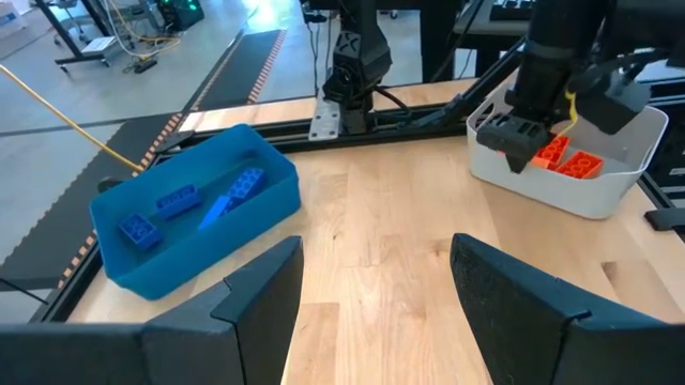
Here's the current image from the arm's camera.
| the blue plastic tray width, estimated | 25.4cm |
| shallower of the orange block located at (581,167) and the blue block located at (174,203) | the orange block |
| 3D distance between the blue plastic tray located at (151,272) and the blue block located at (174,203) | 14.5cm |
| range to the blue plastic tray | 39.4cm |
